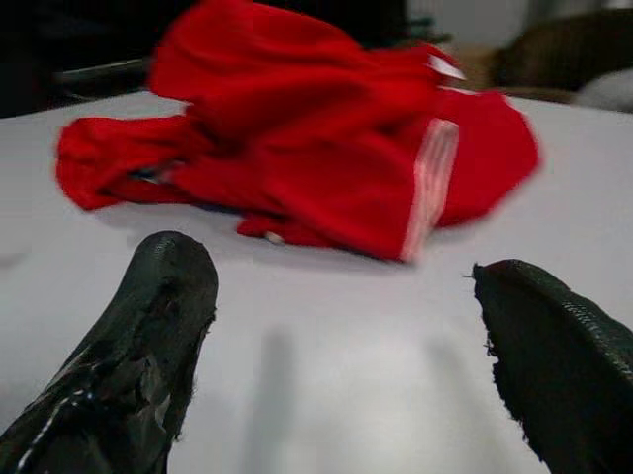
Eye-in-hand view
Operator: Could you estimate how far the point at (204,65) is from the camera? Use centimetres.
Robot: 29.7 cm
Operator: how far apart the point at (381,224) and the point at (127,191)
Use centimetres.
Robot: 23.3 cm
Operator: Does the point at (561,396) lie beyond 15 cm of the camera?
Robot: nope
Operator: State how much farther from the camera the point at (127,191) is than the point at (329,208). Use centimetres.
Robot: 6.4 cm
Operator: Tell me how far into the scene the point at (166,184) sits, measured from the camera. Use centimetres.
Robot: 35.5 cm
